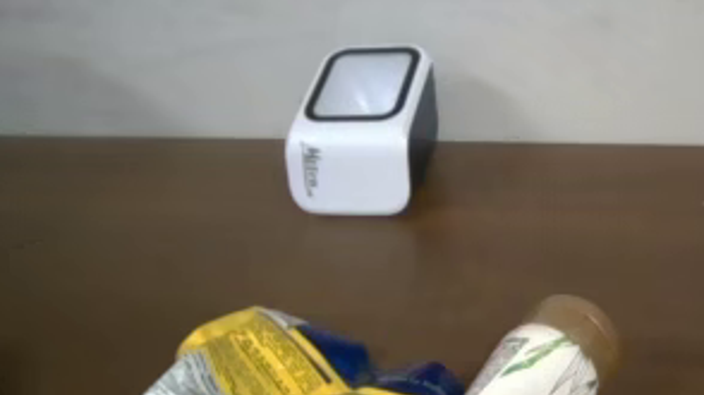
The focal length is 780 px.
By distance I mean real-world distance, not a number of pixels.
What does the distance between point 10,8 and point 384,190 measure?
439 millimetres

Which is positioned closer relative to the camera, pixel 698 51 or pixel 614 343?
pixel 614 343

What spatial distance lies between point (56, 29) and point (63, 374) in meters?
0.42

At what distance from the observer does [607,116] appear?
1.963ft

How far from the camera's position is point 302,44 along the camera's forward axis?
67.8 cm

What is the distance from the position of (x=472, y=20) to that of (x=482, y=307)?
26.7 centimetres

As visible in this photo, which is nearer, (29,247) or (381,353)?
(381,353)

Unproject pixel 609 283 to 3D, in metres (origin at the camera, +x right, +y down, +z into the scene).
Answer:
(0.149, 0.050, 0.431)

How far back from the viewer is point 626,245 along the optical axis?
465mm

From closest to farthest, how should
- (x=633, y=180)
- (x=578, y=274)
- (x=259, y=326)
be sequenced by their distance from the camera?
(x=259, y=326), (x=578, y=274), (x=633, y=180)

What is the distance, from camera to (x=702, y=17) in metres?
0.54

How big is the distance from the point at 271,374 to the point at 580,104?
13.83 inches

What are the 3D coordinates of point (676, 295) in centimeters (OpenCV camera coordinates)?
(18.1, 5.5, 40.9)

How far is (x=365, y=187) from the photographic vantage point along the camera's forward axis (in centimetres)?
54.9

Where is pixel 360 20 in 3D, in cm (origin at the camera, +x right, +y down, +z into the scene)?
(1.0, -14.4, 64.8)

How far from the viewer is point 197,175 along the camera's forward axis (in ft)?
2.23

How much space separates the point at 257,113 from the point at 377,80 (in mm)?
176

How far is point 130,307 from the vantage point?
1.661 ft

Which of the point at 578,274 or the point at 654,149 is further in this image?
the point at 654,149

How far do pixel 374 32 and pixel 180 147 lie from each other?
0.22 metres

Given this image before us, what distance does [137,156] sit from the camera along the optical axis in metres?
0.74

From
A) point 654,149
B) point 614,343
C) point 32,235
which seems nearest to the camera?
point 614,343

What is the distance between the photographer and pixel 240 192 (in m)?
0.64
